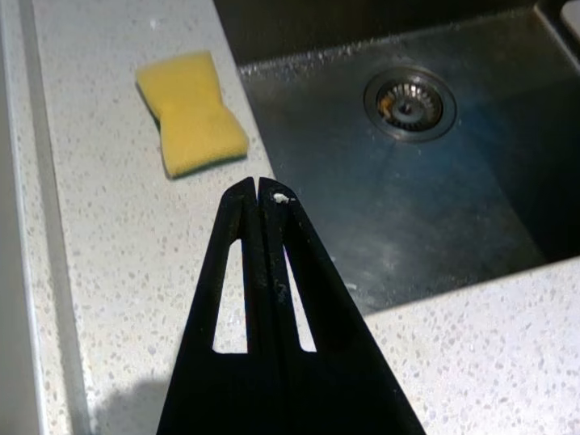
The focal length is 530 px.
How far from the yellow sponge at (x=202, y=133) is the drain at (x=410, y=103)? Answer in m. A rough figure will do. 0.39
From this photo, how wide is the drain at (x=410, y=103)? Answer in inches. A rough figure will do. 5
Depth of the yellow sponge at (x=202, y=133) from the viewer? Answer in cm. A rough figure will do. 40
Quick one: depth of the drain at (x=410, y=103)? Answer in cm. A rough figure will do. 68
